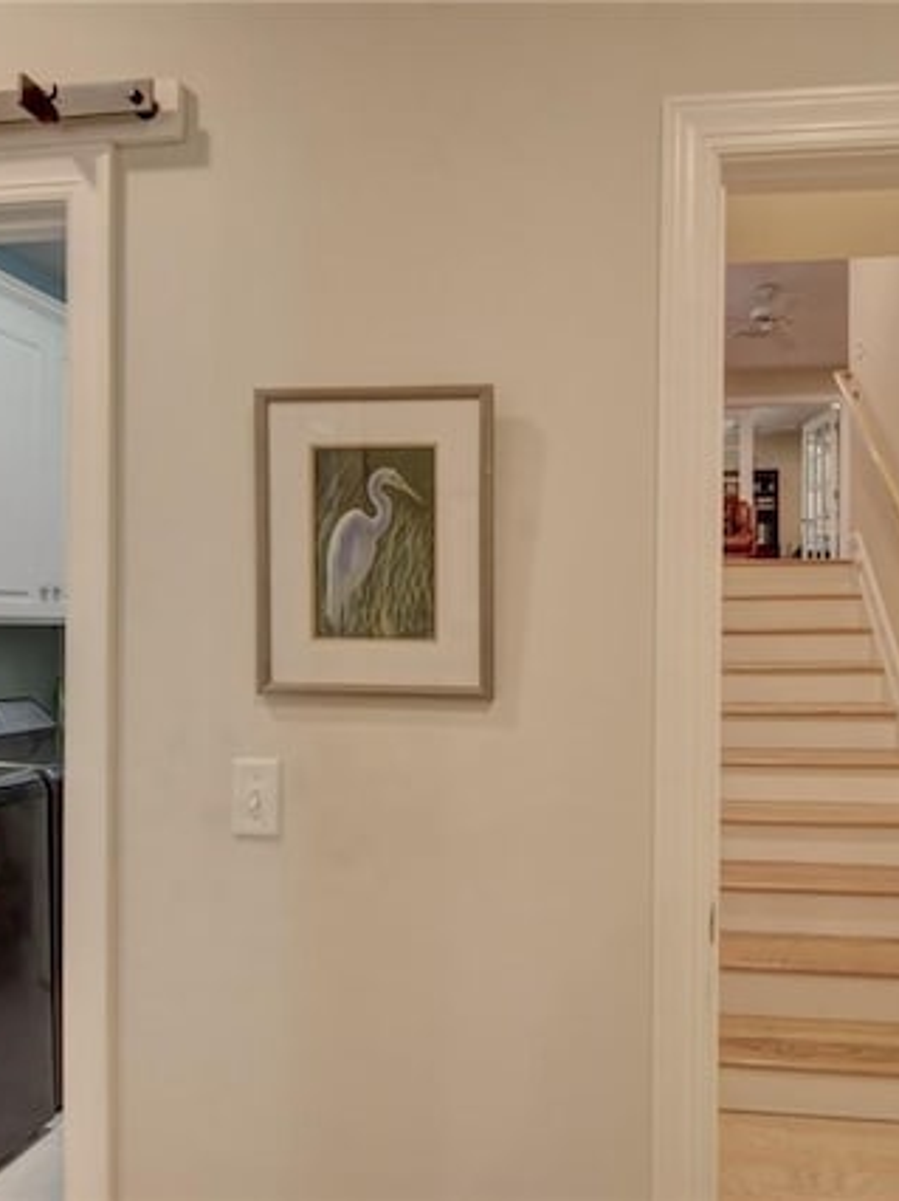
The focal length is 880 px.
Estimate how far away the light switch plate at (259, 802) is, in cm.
137.4
